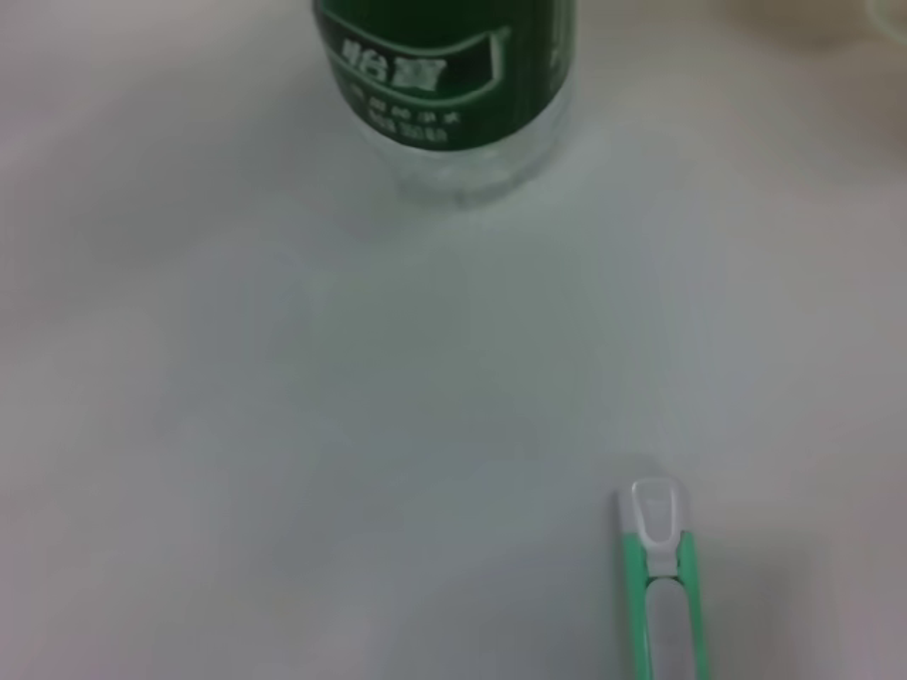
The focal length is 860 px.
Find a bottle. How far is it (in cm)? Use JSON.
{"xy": [448, 85], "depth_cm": 18.0}
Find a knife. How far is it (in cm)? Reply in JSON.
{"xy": [658, 574], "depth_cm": 18.9}
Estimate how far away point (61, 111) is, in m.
0.25
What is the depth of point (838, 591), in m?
0.19
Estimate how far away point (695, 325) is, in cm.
21.6
